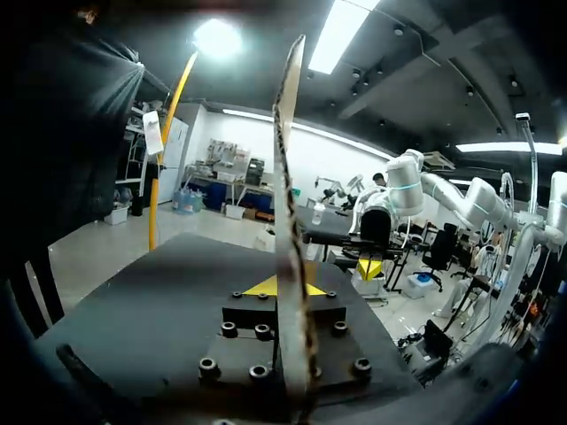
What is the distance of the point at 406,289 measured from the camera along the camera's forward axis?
6.587ft

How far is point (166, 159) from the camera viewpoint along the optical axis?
332.6 cm

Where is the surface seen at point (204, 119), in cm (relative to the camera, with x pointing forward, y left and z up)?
(440.3, 221.9, 241.9)

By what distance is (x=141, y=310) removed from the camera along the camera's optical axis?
0.24 m

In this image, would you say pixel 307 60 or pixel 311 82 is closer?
pixel 307 60

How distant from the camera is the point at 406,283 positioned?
2036 mm

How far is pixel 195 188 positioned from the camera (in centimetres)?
424.8

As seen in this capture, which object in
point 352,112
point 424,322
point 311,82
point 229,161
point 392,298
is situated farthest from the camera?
point 229,161

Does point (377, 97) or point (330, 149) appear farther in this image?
point (330, 149)

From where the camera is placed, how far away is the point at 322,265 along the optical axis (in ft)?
2.36

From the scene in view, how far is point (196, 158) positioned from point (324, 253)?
4.49 m

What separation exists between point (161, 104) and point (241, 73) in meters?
1.81

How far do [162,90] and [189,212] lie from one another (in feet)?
10.32

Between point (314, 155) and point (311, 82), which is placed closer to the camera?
point (311, 82)

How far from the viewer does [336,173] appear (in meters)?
4.90

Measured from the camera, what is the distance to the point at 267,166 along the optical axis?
477.5cm

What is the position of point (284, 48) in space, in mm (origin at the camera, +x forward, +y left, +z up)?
(2256, 2, 2638)

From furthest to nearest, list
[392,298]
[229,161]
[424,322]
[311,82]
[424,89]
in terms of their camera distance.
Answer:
1. [229,161]
2. [311,82]
3. [424,89]
4. [392,298]
5. [424,322]

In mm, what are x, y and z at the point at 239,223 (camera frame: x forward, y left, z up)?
(3711, 918, -319)

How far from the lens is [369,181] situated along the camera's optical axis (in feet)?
16.39

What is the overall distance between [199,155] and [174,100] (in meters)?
4.28

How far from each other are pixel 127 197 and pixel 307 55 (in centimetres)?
377.3

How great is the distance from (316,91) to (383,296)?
4.17 m
